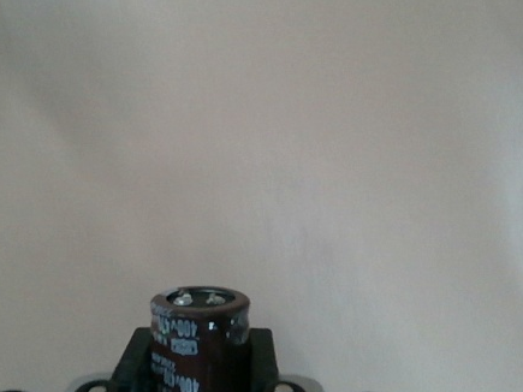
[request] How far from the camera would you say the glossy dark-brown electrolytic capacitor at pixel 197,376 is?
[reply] 13.0 cm
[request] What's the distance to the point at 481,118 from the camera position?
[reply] 34.0 cm
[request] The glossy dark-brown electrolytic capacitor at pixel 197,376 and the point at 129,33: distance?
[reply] 22.6 cm
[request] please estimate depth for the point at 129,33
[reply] 28.5 cm
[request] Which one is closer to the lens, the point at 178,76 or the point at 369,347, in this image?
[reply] The point at 178,76
